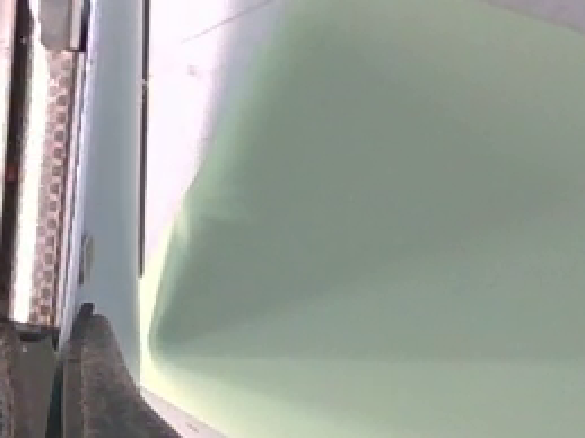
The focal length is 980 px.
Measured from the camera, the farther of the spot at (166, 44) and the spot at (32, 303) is the spot at (166, 44).
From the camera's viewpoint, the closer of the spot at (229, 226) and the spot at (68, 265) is the spot at (68, 265).
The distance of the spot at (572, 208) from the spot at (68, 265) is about 32.9 centimetres.
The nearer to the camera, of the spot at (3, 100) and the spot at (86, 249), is the spot at (86, 249).
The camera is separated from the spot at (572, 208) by 42.3 centimetres.
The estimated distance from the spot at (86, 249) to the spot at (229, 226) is 32.1 centimetres.
